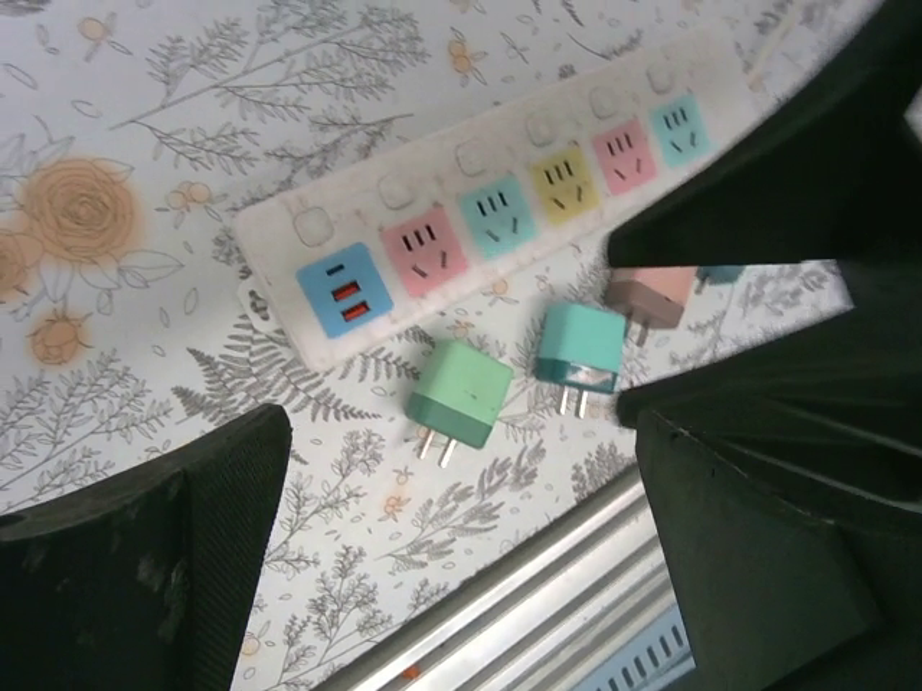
depth of the green plug at x=458, y=393: 28.0 cm
the power strip at x=432, y=238 offset left or right of the fingertips: left by 1.4 cm
TCP approach distance the power strip at x=432, y=238: 13.0 cm
